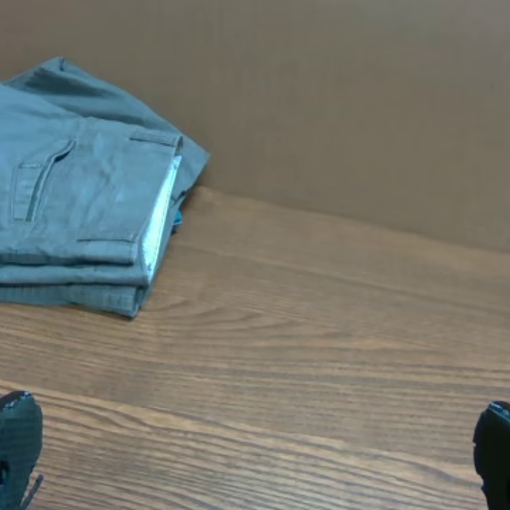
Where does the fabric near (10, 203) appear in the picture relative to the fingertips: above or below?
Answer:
above
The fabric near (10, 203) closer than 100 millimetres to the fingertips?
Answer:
no
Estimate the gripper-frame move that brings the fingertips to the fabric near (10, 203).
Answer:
left 208 millimetres, down 55 millimetres, forward 287 millimetres
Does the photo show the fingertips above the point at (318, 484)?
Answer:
yes
